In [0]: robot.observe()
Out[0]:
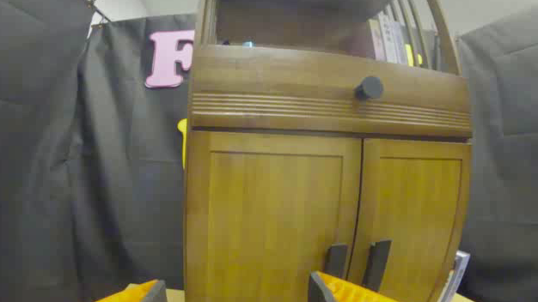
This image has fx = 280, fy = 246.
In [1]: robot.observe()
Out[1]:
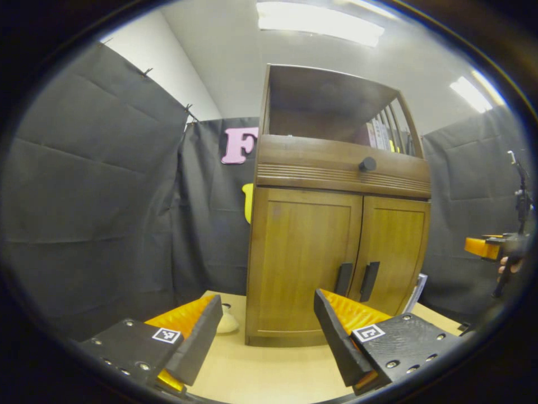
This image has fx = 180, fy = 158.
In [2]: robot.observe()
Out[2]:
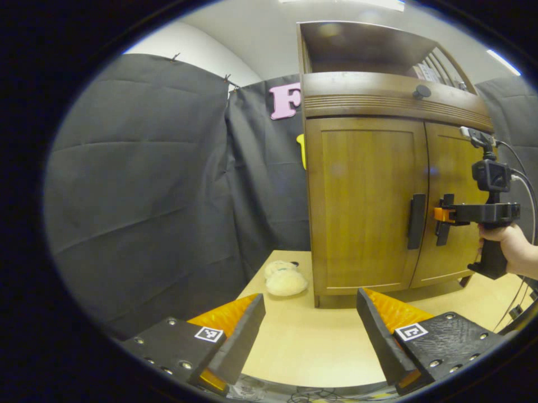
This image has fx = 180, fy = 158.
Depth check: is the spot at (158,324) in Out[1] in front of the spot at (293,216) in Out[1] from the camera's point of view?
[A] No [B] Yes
B

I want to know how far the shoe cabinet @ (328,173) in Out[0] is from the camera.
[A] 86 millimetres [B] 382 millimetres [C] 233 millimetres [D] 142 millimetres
B

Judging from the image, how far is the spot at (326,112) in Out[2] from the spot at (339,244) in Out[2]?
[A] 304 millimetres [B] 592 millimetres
A

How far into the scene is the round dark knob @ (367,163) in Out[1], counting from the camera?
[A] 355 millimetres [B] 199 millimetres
A

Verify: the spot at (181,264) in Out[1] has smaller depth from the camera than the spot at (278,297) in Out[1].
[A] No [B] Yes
A

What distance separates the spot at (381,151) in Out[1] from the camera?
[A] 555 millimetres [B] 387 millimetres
B

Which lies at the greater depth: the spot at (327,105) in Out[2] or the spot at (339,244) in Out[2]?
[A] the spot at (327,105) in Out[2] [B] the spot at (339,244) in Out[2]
B

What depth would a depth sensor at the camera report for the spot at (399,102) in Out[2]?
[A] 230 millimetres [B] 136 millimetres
A

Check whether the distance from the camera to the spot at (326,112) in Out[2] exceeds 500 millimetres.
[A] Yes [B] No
B

